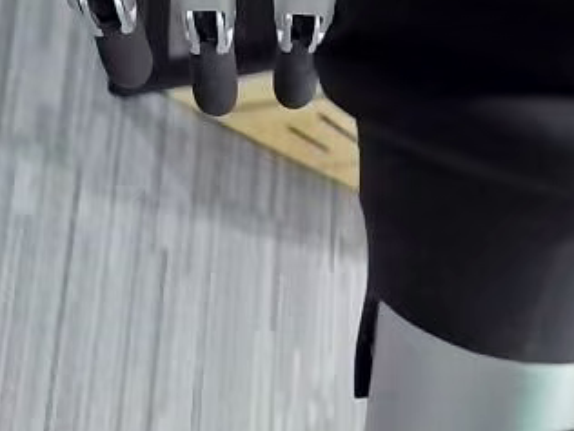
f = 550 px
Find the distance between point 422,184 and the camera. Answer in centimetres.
6.0 cm

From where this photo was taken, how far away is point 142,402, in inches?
36.4 in

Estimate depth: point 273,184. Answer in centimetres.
124.6 cm

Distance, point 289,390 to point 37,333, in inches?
24.6 in

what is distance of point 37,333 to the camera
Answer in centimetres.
78.7 cm

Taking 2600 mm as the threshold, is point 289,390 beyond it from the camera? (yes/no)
no

